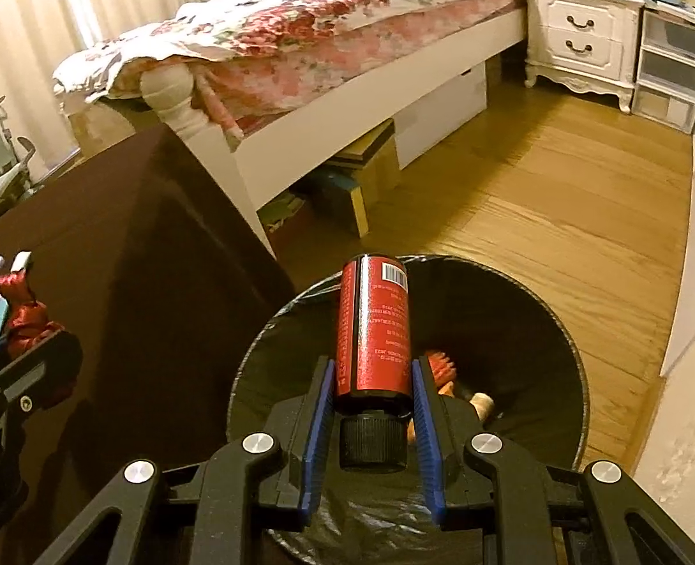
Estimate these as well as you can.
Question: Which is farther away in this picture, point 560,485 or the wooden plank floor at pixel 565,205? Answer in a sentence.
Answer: Of point 560,485 and the wooden plank floor at pixel 565,205, the one sitting further away is the wooden plank floor at pixel 565,205.

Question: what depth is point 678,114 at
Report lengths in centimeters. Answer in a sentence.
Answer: Seen from the camera, point 678,114 lies at a depth of 112.4 cm.

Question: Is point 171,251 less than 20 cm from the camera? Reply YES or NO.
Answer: NO

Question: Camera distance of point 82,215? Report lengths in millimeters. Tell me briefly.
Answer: The depth of point 82,215 is 293 mm.

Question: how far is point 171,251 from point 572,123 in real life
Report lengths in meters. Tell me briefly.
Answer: Straight-line distance, point 572,123 to point 171,251: 1.572 m.

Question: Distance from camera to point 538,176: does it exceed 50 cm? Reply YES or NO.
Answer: YES

